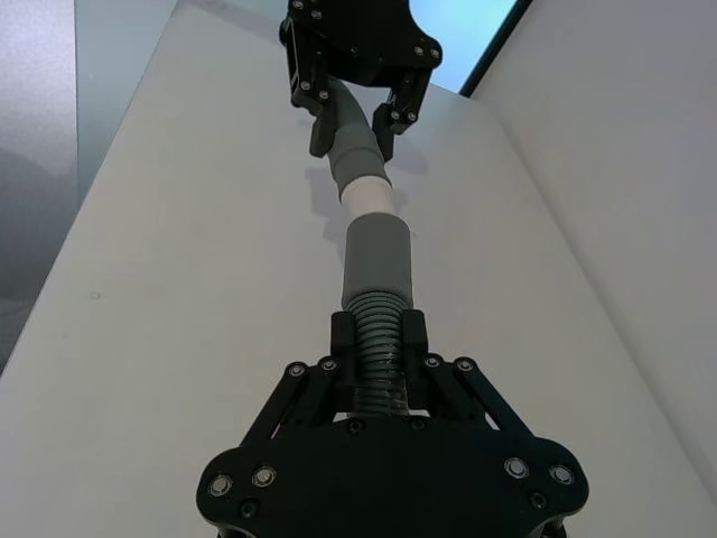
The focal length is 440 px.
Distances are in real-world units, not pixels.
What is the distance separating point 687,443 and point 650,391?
2.08 inches

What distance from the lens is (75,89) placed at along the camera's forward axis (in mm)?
879

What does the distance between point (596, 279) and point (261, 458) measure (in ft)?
1.596

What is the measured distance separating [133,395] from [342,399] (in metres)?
0.147

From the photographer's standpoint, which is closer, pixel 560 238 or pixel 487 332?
pixel 487 332

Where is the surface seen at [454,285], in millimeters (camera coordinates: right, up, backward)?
(83, -15, -390)

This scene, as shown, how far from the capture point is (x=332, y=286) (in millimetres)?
318

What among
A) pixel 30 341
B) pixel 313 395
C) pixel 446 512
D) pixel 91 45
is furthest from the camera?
pixel 91 45

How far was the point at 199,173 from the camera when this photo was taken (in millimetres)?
363

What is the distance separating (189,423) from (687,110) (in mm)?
520

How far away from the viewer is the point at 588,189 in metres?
0.533

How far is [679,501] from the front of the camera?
32.2 cm

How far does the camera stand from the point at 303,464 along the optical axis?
111mm

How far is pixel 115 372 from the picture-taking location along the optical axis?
241 mm

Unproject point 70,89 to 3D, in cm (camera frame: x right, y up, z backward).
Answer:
(-59.1, 36.6, -88.7)

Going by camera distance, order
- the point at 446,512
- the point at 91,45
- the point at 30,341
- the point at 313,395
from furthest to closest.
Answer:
the point at 91,45
the point at 30,341
the point at 313,395
the point at 446,512

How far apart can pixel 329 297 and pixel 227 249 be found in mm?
81

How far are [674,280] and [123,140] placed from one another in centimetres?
51.2

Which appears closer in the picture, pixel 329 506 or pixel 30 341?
pixel 329 506

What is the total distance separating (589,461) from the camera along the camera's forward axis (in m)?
0.318

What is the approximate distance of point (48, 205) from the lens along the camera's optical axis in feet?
3.496

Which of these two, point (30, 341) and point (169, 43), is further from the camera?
point (169, 43)

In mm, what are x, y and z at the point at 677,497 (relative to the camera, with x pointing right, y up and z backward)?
(234, -169, -323)
